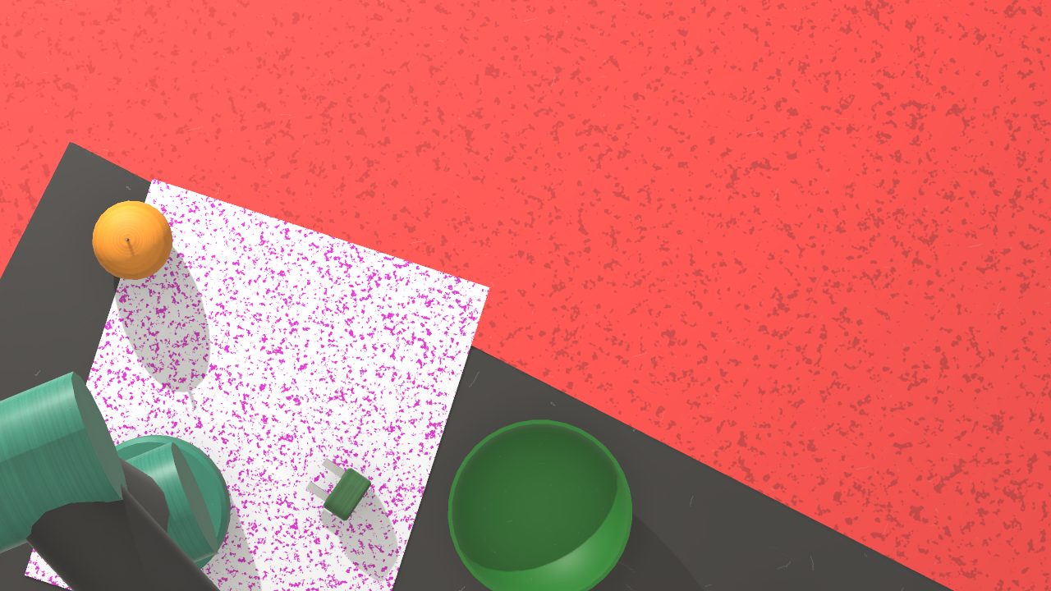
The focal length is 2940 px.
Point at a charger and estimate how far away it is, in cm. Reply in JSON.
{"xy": [342, 491], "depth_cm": 227.8}
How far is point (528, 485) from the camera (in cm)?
230.0
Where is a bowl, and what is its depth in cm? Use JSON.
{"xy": [539, 509], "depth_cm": 230.0}
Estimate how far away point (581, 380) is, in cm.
298.8
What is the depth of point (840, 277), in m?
2.988
